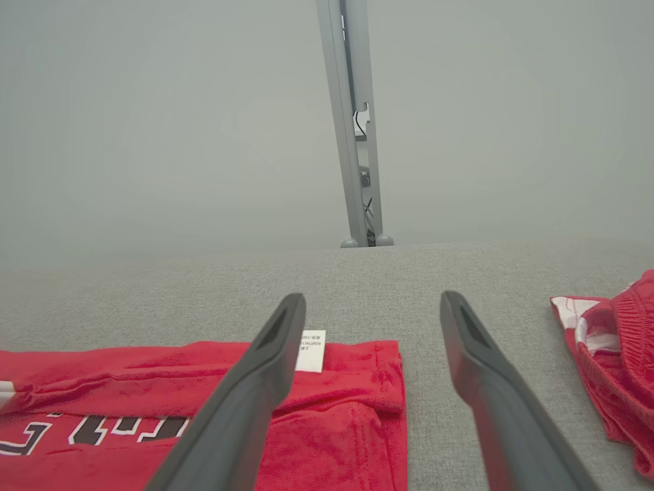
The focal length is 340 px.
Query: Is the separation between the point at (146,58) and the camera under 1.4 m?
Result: yes
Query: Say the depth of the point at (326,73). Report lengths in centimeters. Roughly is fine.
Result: 60 cm
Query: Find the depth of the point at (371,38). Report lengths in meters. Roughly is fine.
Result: 0.57 m
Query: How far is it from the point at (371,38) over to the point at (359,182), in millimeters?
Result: 243 mm
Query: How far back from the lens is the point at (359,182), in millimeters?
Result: 688 mm
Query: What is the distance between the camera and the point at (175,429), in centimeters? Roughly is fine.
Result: 22 cm
